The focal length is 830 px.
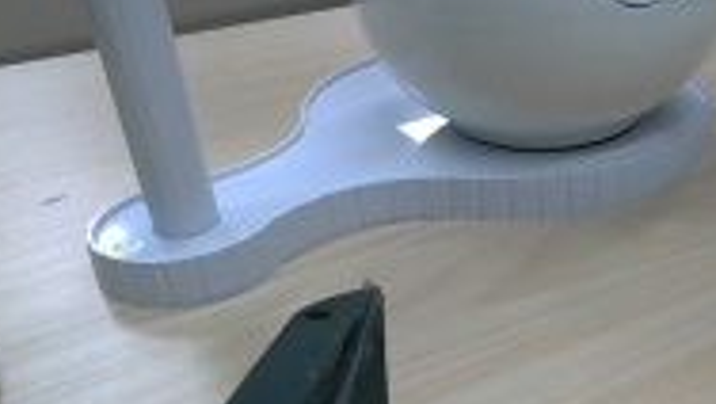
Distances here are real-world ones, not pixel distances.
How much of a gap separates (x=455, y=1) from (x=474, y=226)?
0.07 metres

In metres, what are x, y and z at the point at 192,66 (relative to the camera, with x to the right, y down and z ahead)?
(-0.082, -0.069, 0.468)

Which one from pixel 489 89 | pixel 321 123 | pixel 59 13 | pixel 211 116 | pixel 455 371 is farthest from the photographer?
pixel 59 13

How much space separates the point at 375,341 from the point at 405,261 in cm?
16.4

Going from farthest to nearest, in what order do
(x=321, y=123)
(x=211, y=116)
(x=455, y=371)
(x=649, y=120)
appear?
(x=211, y=116) > (x=321, y=123) > (x=649, y=120) > (x=455, y=371)

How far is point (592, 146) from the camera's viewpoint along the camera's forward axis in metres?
0.29

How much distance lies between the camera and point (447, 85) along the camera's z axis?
275 mm

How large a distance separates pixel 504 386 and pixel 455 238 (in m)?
0.08

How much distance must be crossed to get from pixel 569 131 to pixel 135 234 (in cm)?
14.2

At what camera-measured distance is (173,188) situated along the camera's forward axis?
25.8cm

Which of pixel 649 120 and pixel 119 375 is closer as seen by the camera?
pixel 119 375

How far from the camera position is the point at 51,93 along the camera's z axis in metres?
0.45

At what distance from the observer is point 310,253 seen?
271 mm

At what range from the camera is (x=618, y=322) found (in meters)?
0.22

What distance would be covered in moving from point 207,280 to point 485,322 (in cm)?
8.2

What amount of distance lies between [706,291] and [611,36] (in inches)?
3.23

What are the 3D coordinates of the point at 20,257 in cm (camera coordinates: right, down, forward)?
(-10.6, 1.9, 29.3)

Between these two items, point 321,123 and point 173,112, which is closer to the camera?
point 173,112

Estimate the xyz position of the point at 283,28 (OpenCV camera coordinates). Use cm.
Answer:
(-4.0, -10.1, 52.4)

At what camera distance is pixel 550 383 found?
0.653 ft

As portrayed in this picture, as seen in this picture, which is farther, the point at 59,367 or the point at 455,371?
the point at 59,367

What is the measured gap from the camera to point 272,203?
274mm

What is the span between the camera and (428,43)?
0.877ft
